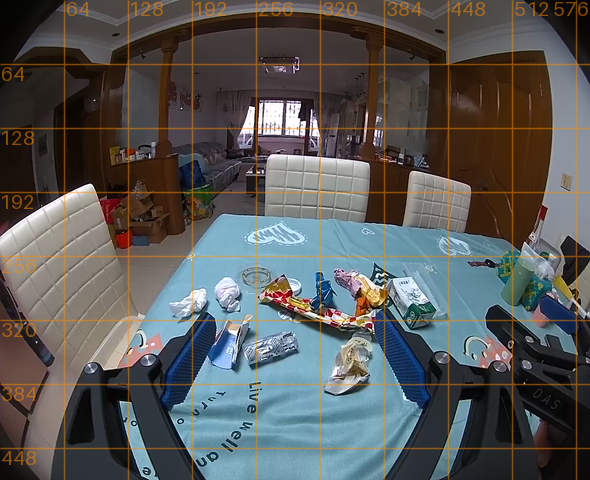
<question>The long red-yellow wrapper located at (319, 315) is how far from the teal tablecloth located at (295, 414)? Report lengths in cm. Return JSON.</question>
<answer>{"result_cm": 15.4}</answer>
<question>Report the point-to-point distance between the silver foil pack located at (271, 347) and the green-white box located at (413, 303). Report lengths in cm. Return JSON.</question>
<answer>{"result_cm": 25.0}</answer>
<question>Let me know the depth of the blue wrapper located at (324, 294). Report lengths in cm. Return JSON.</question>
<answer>{"result_cm": 35.8}</answer>
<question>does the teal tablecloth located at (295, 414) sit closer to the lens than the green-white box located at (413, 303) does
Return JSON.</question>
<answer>{"result": true}</answer>
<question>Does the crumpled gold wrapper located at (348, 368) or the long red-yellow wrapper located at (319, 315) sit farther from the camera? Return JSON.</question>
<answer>{"result": "long red-yellow wrapper"}</answer>
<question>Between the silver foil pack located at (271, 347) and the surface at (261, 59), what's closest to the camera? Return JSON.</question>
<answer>{"result": "silver foil pack located at (271, 347)"}</answer>
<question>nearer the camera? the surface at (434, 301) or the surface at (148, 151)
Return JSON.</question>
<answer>{"result": "surface at (434, 301)"}</answer>
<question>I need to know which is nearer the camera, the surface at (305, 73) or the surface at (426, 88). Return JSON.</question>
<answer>{"result": "surface at (426, 88)"}</answer>
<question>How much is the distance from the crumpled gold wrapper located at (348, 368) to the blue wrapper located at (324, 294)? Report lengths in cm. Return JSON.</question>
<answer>{"result_cm": 13.6}</answer>
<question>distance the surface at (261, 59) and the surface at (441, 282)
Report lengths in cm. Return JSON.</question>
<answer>{"result_cm": 402.8}</answer>
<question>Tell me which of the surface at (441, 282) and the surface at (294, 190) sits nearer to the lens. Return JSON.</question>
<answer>{"result": "surface at (441, 282)"}</answer>
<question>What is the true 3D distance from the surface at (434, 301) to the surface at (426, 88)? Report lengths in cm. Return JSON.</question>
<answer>{"result_cm": 263.6}</answer>
